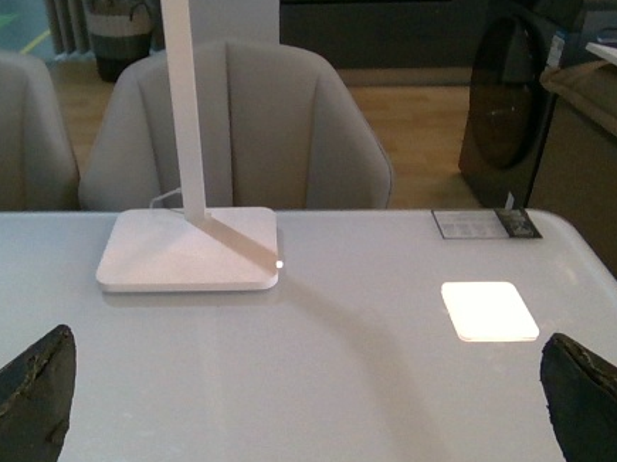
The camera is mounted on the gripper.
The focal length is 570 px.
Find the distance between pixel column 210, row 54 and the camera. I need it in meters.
0.951 m
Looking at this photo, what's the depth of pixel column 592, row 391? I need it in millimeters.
90 mm
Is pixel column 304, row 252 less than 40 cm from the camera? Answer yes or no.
no
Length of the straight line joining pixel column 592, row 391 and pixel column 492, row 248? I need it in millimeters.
719 mm
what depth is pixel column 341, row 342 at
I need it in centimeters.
61.7 cm
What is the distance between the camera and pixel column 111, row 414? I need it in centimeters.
51.7 cm
